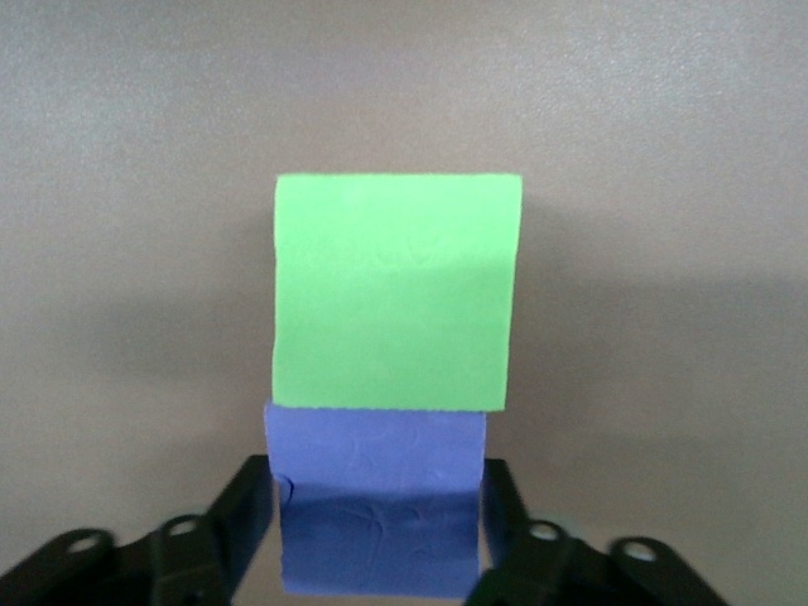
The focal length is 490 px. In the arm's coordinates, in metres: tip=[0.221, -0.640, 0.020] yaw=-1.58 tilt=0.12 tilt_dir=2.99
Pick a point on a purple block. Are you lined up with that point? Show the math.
Purple block: pixel (380, 485)
Where the gripper would land: (377, 493)
Offset right in the image ≈ 0.004 m
Offset up in the image ≈ 0.019 m
Image right, in the arm's axes = (cos(yaw), sin(yaw)) = (cos(-1.58), sin(-1.58)) = (-0.009, -1.000)
Image up, in the arm's axes = (-sin(yaw), cos(yaw)) = (1.000, -0.009)
Move = offset right × image right + offset up × image up = 0.004 × (-0.009, -1.000) + 0.019 × (1.000, -0.009) = (0.019, -0.004) m
New position = tip + move = (0.221, -0.640) + (0.019, -0.004) = (0.240, -0.644) m
Length of the move = √(0.019² + (-0.004)²) = 0.019 m
Lined up (within 0.02 m)? 0.019 < 0.02, so yes
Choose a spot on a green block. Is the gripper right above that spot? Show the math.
Green block: pixel (394, 277)
Where the gripper would land: (377, 493)
Offset right in the image ≈ 0.009 m
Offset up in the image ≈ 0.078 m
Image right, in the arm's axes = (cos(yaw), sin(yaw)) = (cos(-1.58), sin(-1.58)) = (-0.009, -1.000)
Image up, in the arm's axes = (-sin(yaw), cos(yaw)) = (1.000, -0.009)
Move = offset right × image right + offset up × image up = 0.009 × (-0.009, -1.000) + 0.078 × (1.000, -0.009) = (0.078, -0.010) m
New position = tip + move = (0.221, -0.640) + (0.078, -0.010) = (0.299, -0.650) m
Length of the move = √(0.078² + (-0.010)²) = 0.079 m
Lined up (within 0.02 m)? 0.079 ≥ 0.02, so no
